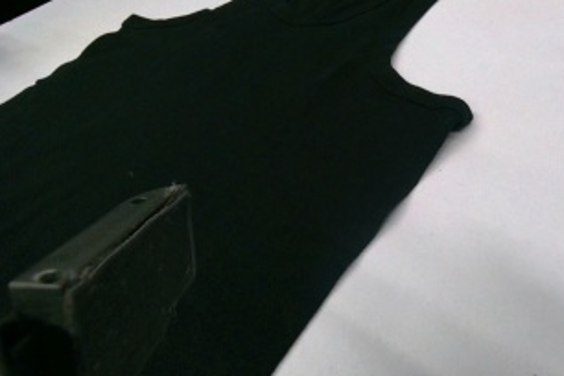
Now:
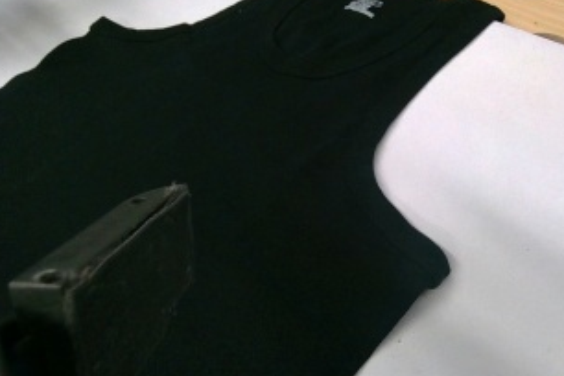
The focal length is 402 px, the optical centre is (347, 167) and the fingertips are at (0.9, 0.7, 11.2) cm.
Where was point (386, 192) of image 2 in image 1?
[408, 79]
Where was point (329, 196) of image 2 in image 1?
[358, 88]
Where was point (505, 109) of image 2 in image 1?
[495, 18]
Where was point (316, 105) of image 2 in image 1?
[333, 38]
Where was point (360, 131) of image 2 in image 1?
[374, 48]
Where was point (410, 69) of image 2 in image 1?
[408, 6]
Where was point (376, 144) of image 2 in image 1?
[392, 53]
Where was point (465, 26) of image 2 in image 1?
out of view
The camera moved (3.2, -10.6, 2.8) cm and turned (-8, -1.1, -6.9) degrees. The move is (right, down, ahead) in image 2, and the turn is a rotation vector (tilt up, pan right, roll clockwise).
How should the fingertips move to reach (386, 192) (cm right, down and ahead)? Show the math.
Match in image 1: (408, 79)
Lens distortion: small
Without the rotation = (408, 79) rotated by (8, 1.1, 6.9) degrees = (433, 27)
Shift in y = 27 - 192 = -165 px
Pixels from centre = 27 - 167 = -140 px
Depth = (focal length * move down - pixels from centre * move ahead) / shift = (402 * (-10.6) - (-140) * 2.8) / (-165) = (-4261.2 - (-392)) / (-165) = -3869.2 / (-165) = 23.4 cm
Right of the camera = (x - centre x) * depth / focal length = (386 - 347) * 23.4 / 402 = 2.3 cm
Down from the camera = (y - centre y) * depth / focal length = (192 - 167) * 23.4 / 402 = 1.5 cm
From the fingertips = (right, down, depth) - fingertips = (2.3, 1.5, 23.4) - (0.9, 0.7, 11.2) = (1.4, 0.8, 12.2) cm
Between the fingers? no
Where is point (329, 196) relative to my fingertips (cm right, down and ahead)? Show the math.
Match in image 1: (358, 88)
Lens distortion: small
Without the rotation = (358, 88) rotated by (8, 1.1, 6.9) degrees = (380, 30)
Shift in y = 30 - 196 = -166 px
Pixels from centre = 30 - 167 = -137 px
Depth = (focal length * move down - pixels from centre * move ahead) / shift = (402 * (-10.6) - (-137) * 2.8) / (-166) = (-4261.2 - (-383.6)) / (-166) = -3877.6 / (-166) = 23.4 cm
Right of the camera = (x - centre x) * depth / focal length = (329 - 347) * 23.4 / 402 = -1.0 cm
Down from the camera = (y - centre y) * depth / focal length = (196 - 167) * 23.4 / 402 = 1.7 cm
From the fingertips = (right, down, depth) - fingertips = (-1.0, 1.7, 23.4) - (0.9, 0.7, 11.2) = (-1.9, 1.0, 12.2) cm
Between the fingers? no
